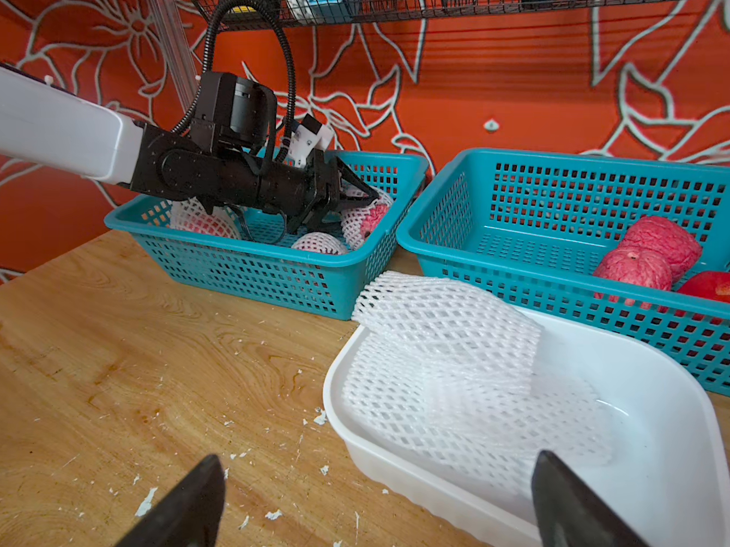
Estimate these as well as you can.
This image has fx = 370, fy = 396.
The camera depth at the spot at (673, 213) is 42.2 centimetres.
Of the spot at (478, 502) and the spot at (32, 493), the one nearer the lens is the spot at (478, 502).
Depth comparison of the spot at (281, 432) and the spot at (115, 97): the farther is the spot at (115, 97).
Between the spot at (454, 400) and the spot at (693, 172), the object deeper in the scene is the spot at (693, 172).
The distance separating the spot at (454, 400) and the spot at (32, 493) is roughly 34.1 centimetres.
The estimated distance from the spot at (693, 172) to the spot at (478, 502) is 42.7 centimetres.
